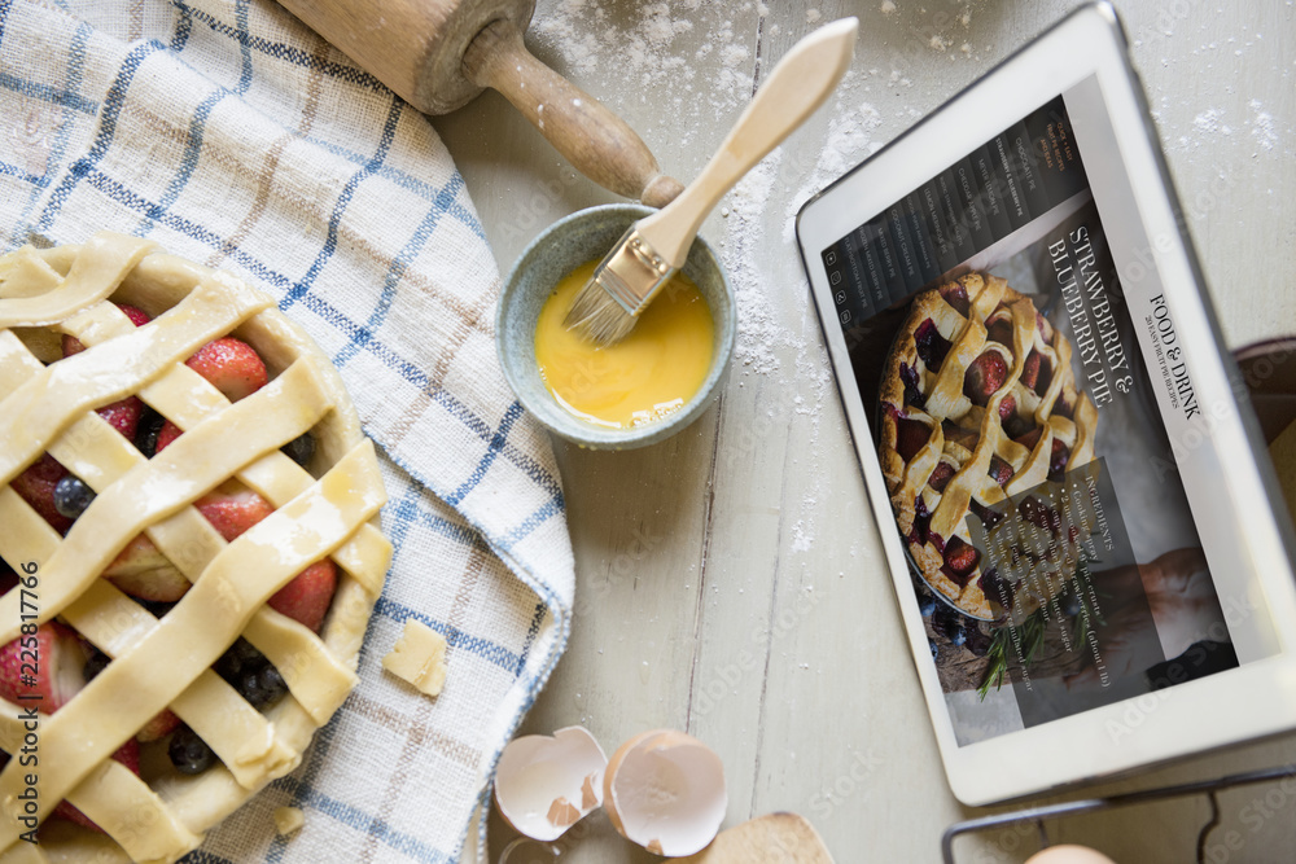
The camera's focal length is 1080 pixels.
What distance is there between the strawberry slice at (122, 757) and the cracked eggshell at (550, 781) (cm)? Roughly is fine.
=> Roughly 16 centimeters.
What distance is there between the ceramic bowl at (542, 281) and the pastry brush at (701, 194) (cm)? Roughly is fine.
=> Roughly 8 centimeters.
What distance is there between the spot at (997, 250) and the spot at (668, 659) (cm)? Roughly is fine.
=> Roughly 21 centimeters.
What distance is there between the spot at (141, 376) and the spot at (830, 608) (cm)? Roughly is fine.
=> Roughly 28 centimeters.
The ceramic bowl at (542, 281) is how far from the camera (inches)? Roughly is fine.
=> Roughly 17 inches.
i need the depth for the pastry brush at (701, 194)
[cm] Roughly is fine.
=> Roughly 38 centimeters.
